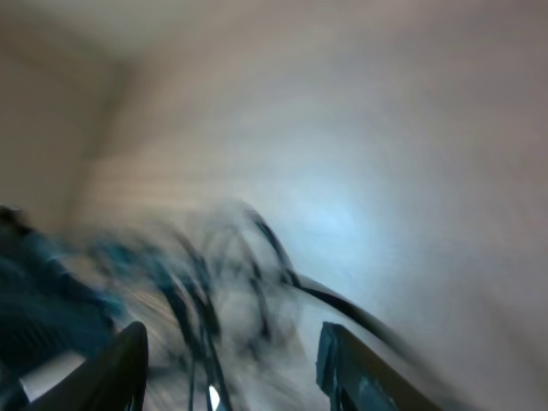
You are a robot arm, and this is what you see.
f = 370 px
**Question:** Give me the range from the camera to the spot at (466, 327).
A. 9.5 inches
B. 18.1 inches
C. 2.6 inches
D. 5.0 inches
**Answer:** A. 9.5 inches

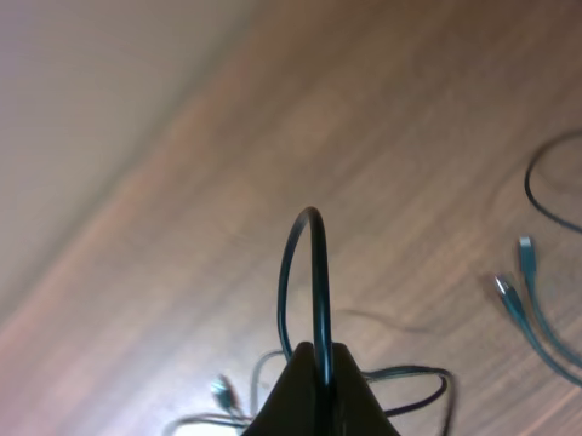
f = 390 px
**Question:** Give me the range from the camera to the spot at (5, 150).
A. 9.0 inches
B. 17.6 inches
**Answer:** B. 17.6 inches

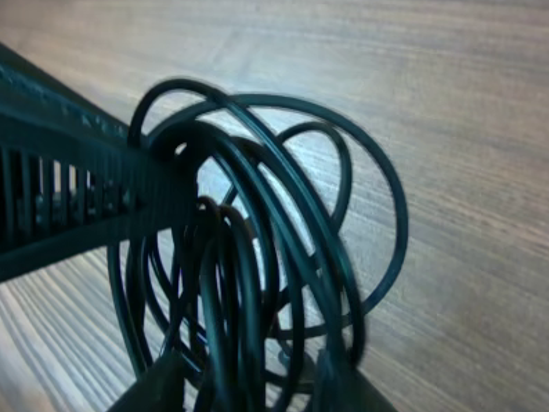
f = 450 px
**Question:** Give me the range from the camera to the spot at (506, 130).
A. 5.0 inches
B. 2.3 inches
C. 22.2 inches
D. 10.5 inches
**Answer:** D. 10.5 inches

